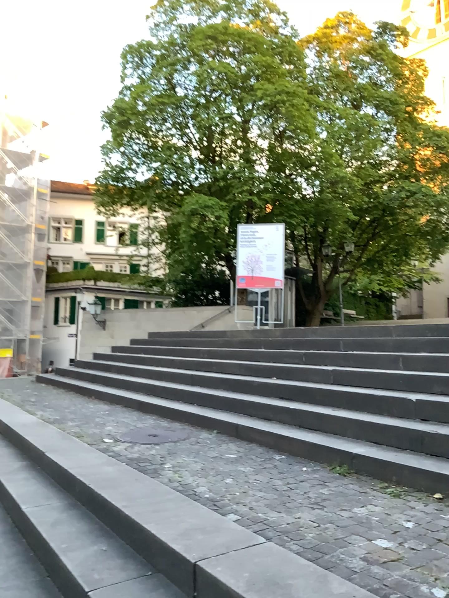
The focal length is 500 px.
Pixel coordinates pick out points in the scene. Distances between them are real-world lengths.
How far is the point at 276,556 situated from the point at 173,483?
1138mm

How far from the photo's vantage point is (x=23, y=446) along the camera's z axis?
429cm

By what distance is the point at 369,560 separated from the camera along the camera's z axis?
1.88 metres

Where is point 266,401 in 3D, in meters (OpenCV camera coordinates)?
(0.41, 1.05, 4.79)

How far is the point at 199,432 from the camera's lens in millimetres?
4457

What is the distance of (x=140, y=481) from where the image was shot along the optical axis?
286cm

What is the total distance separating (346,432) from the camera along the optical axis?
11.7ft

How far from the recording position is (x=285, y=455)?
3.61 m

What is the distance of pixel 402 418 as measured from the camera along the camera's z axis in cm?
354

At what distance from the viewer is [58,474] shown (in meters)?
3.52

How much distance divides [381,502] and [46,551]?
1.69 m

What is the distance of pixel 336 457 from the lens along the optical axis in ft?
10.9

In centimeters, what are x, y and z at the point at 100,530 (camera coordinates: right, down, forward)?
(-62, 121, 253)

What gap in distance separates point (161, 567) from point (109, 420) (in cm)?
299

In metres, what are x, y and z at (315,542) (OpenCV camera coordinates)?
(0.38, 1.03, 2.06)
